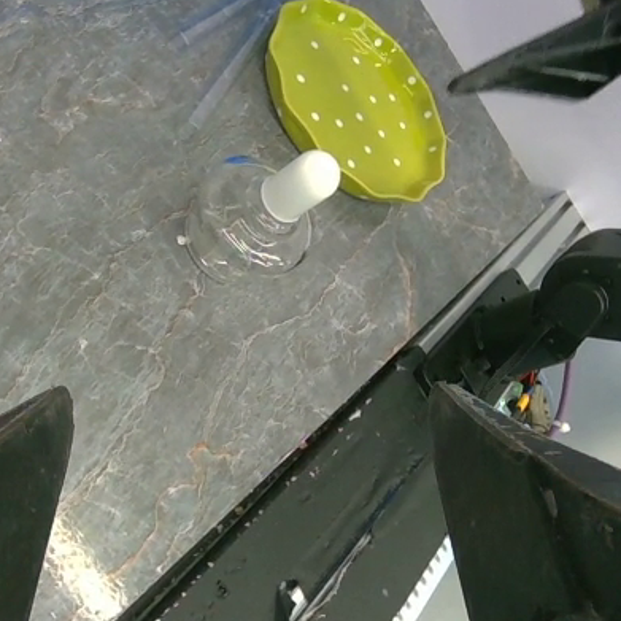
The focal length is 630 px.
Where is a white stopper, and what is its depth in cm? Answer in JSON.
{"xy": [291, 191], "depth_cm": 33.5}
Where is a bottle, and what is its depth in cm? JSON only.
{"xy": [250, 226], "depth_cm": 35.9}
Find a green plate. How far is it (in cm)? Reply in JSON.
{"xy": [351, 99], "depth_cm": 53.4}
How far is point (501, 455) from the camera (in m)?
0.105
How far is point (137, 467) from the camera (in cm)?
33.1
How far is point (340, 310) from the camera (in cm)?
45.7
